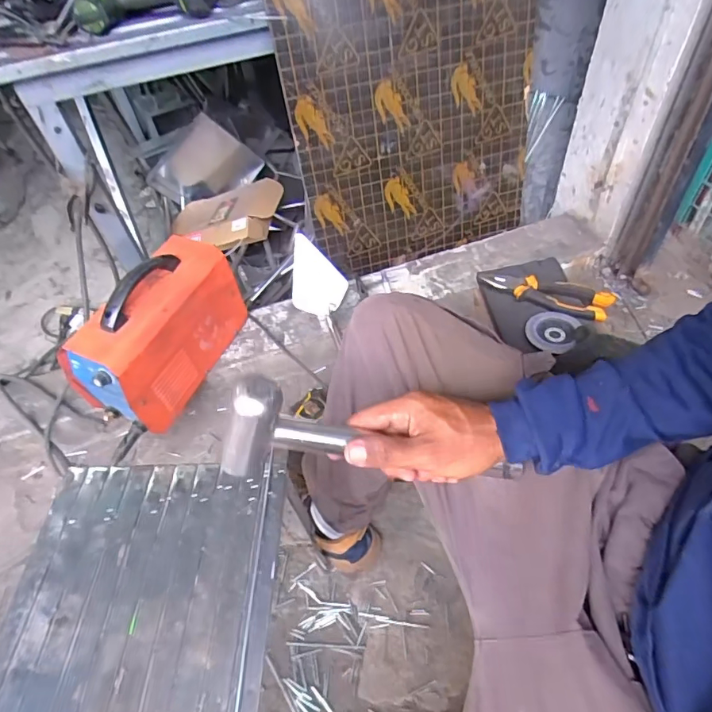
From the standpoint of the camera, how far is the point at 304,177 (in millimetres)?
1023

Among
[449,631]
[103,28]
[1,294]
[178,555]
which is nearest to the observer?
[178,555]

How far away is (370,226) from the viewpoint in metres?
1.15

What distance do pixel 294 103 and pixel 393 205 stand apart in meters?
0.32

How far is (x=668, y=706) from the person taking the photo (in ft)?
0.97

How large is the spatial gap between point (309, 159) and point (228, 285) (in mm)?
326

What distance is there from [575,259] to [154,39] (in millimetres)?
977

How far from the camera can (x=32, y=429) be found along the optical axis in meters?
0.93

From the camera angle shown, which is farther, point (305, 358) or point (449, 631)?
point (305, 358)

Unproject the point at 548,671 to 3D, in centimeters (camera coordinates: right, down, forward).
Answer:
(13.8, 22.7, 33.8)

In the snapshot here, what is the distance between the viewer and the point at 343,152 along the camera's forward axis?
1022 mm

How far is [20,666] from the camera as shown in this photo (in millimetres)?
416

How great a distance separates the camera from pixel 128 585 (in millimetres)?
451

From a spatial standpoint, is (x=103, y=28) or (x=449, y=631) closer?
(x=449, y=631)

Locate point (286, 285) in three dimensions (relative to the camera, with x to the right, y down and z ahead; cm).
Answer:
(-21.3, -21.5, 143.3)

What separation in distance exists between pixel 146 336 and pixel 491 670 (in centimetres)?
68.8

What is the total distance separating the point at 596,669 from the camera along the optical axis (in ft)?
1.06

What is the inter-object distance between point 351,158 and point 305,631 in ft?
3.04

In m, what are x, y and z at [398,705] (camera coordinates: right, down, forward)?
(0.062, 0.511, 0.689)

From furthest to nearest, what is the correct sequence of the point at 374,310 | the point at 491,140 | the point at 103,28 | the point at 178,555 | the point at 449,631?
the point at 491,140 → the point at 103,28 → the point at 449,631 → the point at 374,310 → the point at 178,555

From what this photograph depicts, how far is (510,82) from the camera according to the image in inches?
41.08

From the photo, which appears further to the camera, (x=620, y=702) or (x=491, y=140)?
(x=491, y=140)

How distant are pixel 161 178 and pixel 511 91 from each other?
1142mm
